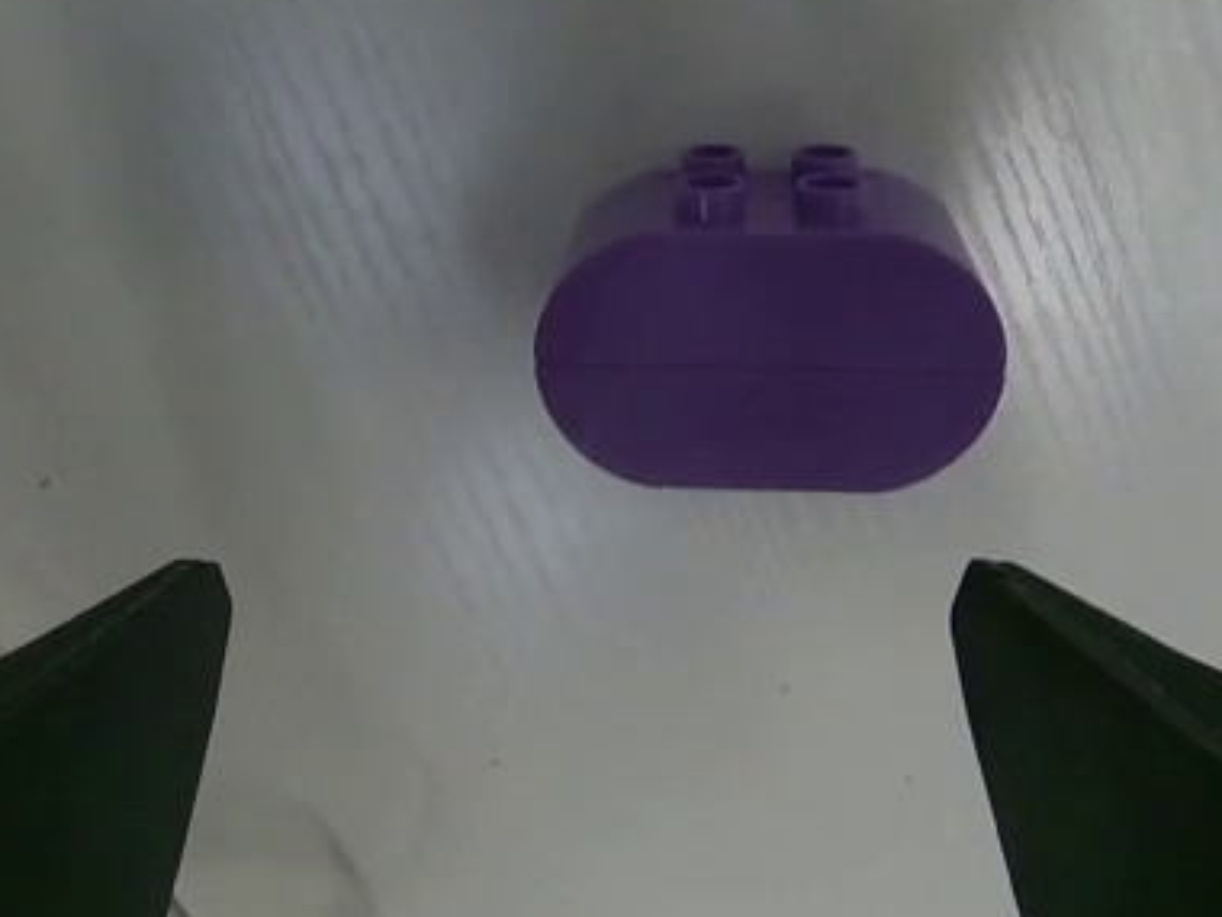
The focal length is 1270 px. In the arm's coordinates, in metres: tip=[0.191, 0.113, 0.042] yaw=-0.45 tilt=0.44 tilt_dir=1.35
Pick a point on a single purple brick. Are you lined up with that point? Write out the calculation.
Single purple brick: pixel (770, 339)
Going straight down, the gripper lands at: (606, 481)
Error right in the picture ≈ 0.021 m
Error up in the picture ≈ 0.021 m
Picture right, in the arm's axes = (cos(yaw), sin(yaw)) = (cos(-0.45), sin(-0.45)) = (0.900, -0.435)
Picture up, in the arm's axes = (-sin(yaw), cos(yaw)) = (0.435, 0.900)
Move = error right × picture right + error up × picture up = 0.021 × (0.900, -0.435) + 0.021 × (0.435, 0.900) = (0.028, 0.010) m
Target = tip + move = (0.191, 0.113) + (0.028, 0.010) = (0.219, 0.123) m
Length of the move = √(0.028² + 0.010²) = 0.030 m
Lined up (within 0.02 m)? 0.030 ≥ 0.02, so no
